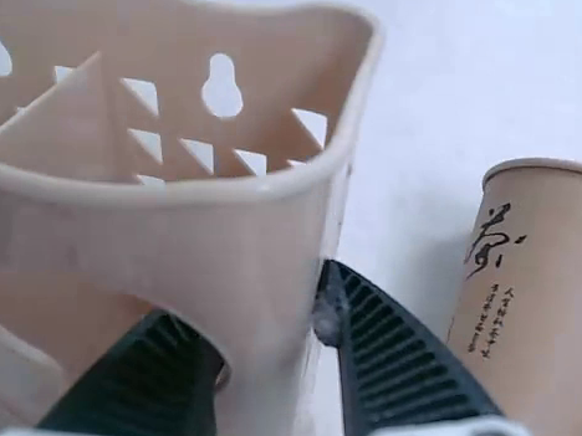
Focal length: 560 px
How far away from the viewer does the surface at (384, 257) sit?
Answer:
26.6 centimetres
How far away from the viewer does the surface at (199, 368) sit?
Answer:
9.9 centimetres
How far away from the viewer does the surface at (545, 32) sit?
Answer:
30.8 centimetres
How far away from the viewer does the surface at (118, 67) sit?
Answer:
18.5 centimetres
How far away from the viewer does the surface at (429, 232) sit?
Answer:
26.9 centimetres
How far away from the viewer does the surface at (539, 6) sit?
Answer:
31.5 centimetres
